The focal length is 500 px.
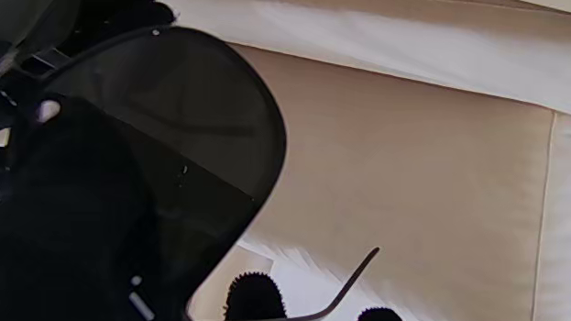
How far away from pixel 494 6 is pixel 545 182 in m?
0.162

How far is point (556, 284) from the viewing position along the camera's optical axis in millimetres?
398

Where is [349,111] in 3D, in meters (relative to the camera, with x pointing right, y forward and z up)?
(0.065, 0.510, 0.048)

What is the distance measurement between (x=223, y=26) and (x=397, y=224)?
30.5cm

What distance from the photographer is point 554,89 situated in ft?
1.368

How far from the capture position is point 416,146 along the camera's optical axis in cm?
47.2

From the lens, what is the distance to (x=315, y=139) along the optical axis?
0.522 metres

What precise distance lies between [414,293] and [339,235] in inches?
3.68

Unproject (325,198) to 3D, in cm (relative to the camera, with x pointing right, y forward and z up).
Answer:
(4.1, 50.7, -4.0)

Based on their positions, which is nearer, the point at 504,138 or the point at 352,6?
the point at 504,138

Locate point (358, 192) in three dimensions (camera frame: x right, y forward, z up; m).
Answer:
(0.073, 0.492, -0.032)

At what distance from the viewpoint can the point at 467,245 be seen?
434mm

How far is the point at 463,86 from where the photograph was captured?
458 mm

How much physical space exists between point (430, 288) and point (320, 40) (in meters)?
0.273

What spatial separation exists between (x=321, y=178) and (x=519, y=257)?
0.202 meters

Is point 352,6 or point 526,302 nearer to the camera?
point 526,302

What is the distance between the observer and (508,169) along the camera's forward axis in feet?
1.403

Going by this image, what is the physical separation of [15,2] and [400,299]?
1.264 feet

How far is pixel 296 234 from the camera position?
519 millimetres

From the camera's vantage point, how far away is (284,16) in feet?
1.814
